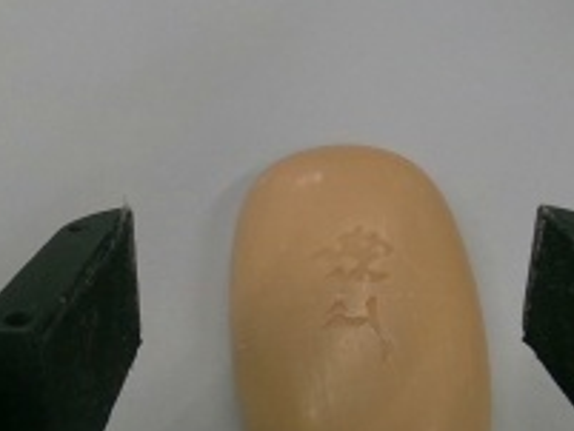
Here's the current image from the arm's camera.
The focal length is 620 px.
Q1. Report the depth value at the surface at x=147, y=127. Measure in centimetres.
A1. Somewhere near 19.1 cm.

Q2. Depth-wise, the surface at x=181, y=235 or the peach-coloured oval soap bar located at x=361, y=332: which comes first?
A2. The peach-coloured oval soap bar located at x=361, y=332 is the nearer one.

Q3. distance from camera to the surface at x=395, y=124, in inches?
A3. About 7.6 in.

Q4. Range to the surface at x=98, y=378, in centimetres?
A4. Close to 8.0 cm.

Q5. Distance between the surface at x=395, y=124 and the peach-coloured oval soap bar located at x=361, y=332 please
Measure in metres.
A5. ~0.080 m

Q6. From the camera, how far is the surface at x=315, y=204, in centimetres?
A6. It's 15.3 cm away.

